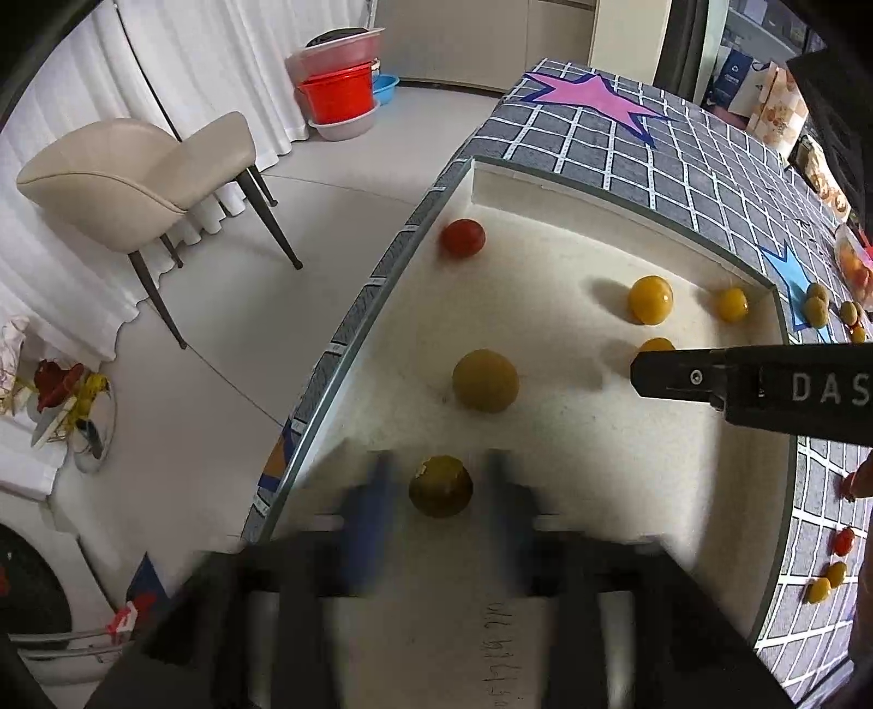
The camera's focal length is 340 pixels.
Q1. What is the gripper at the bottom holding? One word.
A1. Nothing

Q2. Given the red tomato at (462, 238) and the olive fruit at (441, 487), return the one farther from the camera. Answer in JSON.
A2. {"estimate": "red tomato"}

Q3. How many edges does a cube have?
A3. A cube has 12 edges.

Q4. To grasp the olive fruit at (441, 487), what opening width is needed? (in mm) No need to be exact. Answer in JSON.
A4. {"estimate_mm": 22}

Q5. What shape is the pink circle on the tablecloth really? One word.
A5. Star

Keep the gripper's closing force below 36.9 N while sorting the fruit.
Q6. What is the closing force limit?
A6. The closing force must stay below 36.9 N.

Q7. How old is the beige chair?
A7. I can't tell the chair's age from a photo.

